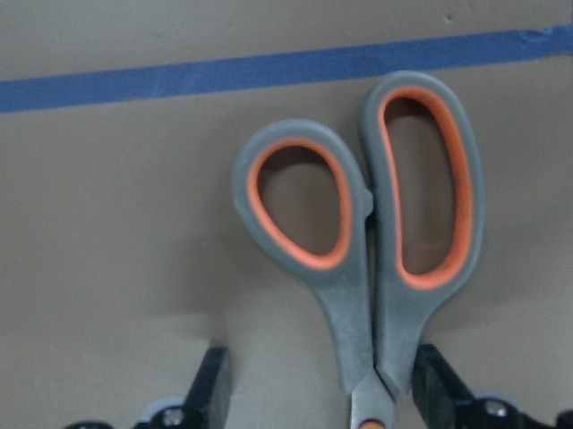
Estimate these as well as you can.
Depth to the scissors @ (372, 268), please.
139mm.
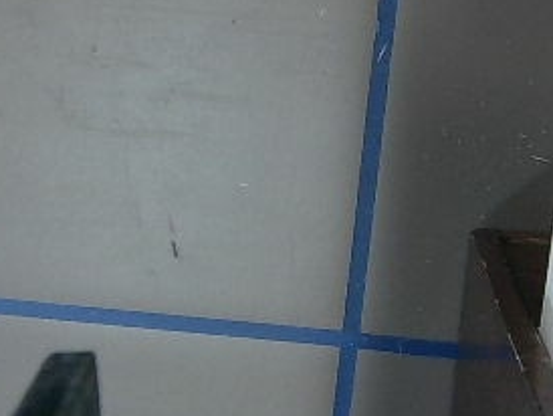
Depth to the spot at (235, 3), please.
479mm.
